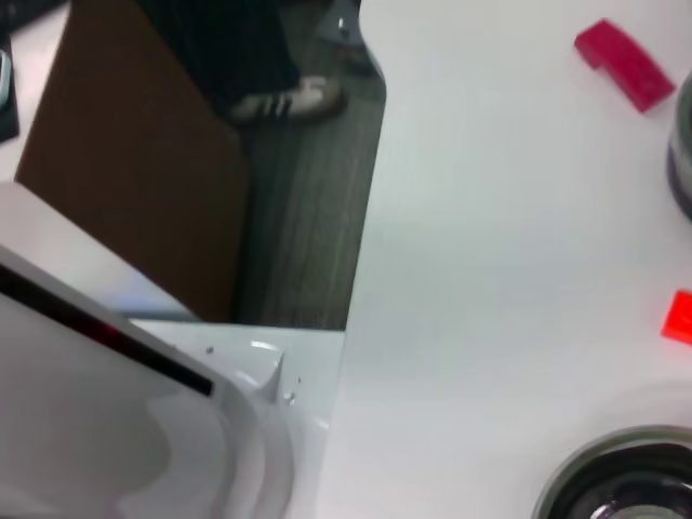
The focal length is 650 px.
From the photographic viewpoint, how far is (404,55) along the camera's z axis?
1.134 ft

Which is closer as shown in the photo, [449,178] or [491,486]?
[491,486]

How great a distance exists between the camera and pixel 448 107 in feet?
1.06

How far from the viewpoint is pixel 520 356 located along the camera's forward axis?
0.26 m

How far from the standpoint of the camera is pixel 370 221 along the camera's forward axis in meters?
0.30

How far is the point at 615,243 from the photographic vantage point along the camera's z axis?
26.6 cm

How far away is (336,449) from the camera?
26.1 cm

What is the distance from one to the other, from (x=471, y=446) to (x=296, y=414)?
0.52 metres

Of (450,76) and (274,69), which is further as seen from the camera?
(274,69)

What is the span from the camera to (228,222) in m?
1.16

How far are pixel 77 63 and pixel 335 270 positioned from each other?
534mm

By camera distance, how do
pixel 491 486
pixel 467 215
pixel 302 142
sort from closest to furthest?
pixel 491 486
pixel 467 215
pixel 302 142

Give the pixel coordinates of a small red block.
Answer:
(679, 316)

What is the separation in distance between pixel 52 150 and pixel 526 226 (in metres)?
0.61

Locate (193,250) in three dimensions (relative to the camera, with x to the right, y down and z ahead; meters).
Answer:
(-0.245, -0.020, 1.010)

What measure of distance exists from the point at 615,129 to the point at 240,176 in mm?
1015

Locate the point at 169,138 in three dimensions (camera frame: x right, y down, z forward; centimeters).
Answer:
(-27.4, -18.6, 98.5)

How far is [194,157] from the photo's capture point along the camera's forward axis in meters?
1.06

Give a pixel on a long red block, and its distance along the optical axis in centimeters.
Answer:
(622, 63), 28.9 centimeters
